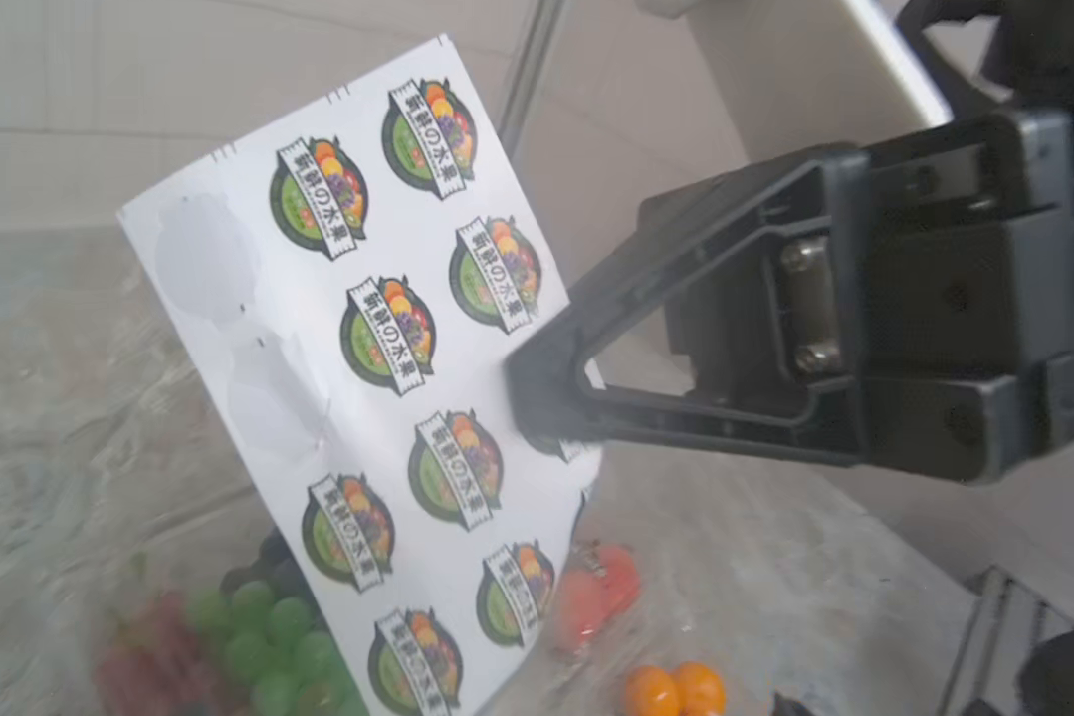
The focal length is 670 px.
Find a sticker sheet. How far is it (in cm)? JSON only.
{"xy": [344, 254], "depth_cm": 14.2}
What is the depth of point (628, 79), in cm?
79.7
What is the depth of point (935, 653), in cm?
50.2
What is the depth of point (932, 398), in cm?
13.8
